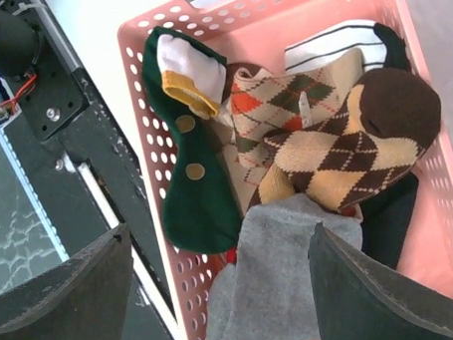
Q1. To get to the grey sock at pixel (268, 282), does the brown argyle sock at pixel (339, 150) need to travel up or down in the frame?
A1. down

Q2. In image coordinates, is the green sock at pixel (193, 183) located right or left of the grey sock at pixel (268, 282)?
A2. left

Q3. Should the brown argyle sock at pixel (339, 150) go left or right if it is to be horizontally centred in this photo?
A3. left

Q4. Say whether the grey sock at pixel (268, 282) appears up or down from the green sock at pixel (193, 183) in the image.
A4. down

